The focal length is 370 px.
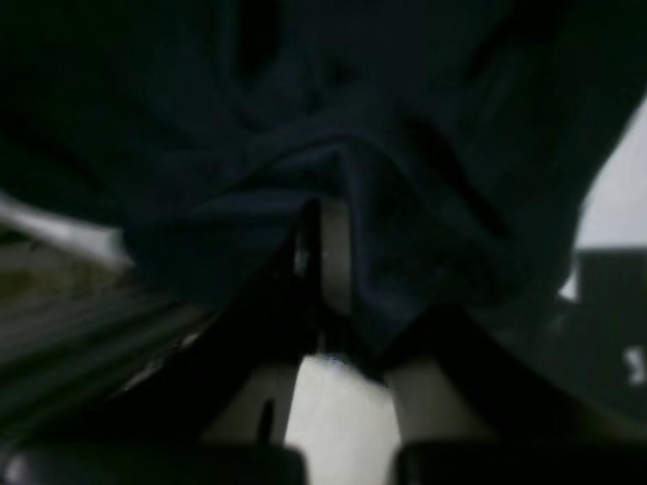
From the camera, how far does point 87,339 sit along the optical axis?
0.289 m

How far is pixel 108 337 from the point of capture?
0.304 metres

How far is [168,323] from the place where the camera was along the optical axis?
0.355 m

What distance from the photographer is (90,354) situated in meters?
0.291

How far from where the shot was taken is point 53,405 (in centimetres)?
26.8

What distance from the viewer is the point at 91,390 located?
291 mm

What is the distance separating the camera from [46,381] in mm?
263

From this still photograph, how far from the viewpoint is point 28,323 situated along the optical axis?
0.278 m
